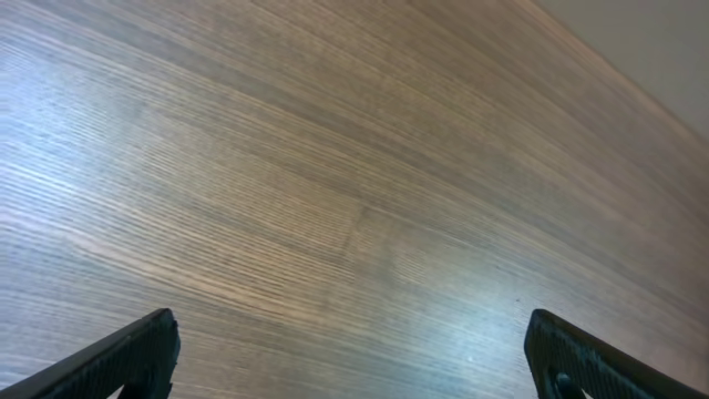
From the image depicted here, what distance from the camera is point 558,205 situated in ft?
1.19

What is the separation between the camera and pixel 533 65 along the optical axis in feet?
1.21

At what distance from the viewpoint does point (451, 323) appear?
0.984ft

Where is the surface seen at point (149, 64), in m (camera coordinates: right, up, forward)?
(-0.134, 0.088, 0.232)

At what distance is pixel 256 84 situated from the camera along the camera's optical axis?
25.8cm

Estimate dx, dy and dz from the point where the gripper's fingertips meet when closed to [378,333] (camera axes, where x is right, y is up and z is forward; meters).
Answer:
(0.019, -0.067, 0.179)

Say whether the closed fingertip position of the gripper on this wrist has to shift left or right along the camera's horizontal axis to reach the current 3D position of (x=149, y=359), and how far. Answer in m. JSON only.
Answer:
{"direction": "left", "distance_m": 0.046}

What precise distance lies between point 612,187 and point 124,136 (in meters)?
0.47

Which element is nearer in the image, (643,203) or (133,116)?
(133,116)

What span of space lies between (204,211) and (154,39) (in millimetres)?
118

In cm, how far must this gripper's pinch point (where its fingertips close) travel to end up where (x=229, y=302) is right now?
16.6

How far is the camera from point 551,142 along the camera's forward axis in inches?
14.51

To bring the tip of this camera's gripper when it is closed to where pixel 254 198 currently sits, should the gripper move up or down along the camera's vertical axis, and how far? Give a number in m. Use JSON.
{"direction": "up", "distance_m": 0.035}

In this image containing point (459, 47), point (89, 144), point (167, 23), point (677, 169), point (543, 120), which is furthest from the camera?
point (677, 169)

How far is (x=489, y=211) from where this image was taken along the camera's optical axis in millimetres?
328

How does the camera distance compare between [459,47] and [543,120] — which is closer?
[459,47]

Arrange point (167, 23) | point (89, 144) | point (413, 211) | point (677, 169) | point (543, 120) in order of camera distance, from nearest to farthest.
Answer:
point (89, 144) < point (167, 23) < point (413, 211) < point (543, 120) < point (677, 169)

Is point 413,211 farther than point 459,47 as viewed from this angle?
No

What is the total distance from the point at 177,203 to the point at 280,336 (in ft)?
0.37

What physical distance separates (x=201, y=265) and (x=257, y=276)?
1.45 inches

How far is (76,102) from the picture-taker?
0.705ft

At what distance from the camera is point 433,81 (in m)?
0.32

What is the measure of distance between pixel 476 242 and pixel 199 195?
0.752ft

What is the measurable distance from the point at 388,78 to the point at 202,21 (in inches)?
5.74

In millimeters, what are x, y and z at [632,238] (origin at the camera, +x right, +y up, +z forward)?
(314, -44, 404)

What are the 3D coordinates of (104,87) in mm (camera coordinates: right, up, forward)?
(-156, 71, 221)

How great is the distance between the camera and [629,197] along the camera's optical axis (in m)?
0.41
